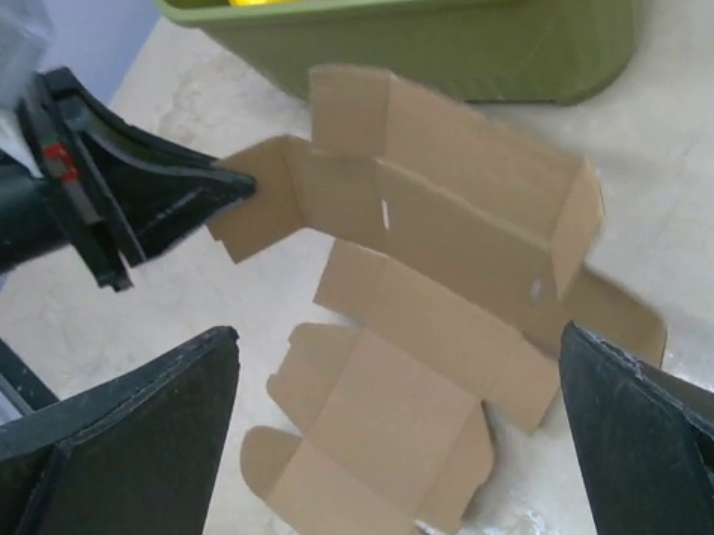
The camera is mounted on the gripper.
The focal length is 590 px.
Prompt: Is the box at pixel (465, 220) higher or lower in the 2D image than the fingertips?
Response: Higher.

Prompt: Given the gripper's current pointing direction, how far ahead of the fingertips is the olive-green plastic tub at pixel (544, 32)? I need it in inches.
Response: Approx. 10.3in.

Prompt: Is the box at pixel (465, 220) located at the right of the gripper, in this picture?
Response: Yes.

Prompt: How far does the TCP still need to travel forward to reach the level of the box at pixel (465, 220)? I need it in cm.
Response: Approx. 15.0cm.

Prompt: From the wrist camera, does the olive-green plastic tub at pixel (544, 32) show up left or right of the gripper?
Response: Right.

